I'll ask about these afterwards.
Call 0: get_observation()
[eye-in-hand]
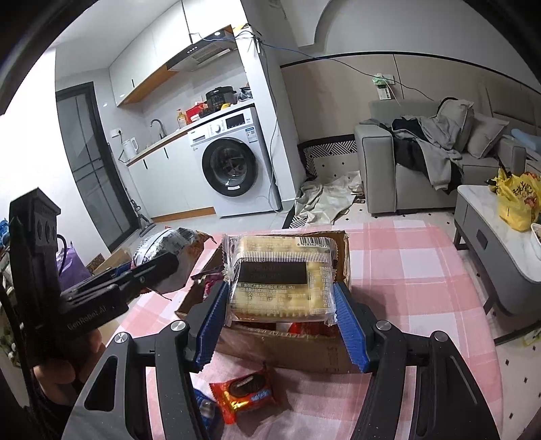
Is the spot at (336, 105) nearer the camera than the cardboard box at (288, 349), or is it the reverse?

cardboard box at (288, 349)

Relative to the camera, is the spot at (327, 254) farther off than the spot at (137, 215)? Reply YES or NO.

NO.

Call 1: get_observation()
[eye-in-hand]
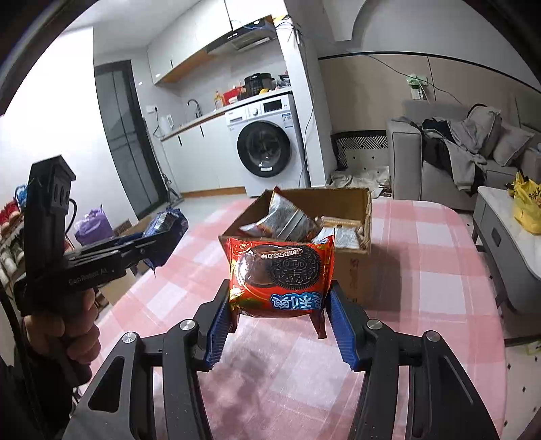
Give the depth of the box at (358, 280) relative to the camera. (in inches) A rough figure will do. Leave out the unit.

9

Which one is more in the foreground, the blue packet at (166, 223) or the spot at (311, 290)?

spot at (311, 290)

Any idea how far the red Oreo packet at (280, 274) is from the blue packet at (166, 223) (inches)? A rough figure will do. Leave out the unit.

6

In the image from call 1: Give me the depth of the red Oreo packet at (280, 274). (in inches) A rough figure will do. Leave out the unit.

4

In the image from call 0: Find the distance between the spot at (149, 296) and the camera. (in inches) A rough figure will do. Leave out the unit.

17

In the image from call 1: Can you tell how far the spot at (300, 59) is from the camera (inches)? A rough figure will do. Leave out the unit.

48

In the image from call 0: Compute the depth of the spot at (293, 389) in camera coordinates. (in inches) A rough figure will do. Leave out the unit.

8

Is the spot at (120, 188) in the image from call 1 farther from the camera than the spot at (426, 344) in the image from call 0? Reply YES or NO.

YES.

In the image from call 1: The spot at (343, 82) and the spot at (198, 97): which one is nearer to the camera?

spot at (343, 82)

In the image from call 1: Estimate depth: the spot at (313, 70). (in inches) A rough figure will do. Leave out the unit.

56

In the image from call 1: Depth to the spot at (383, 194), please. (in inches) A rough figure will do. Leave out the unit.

60

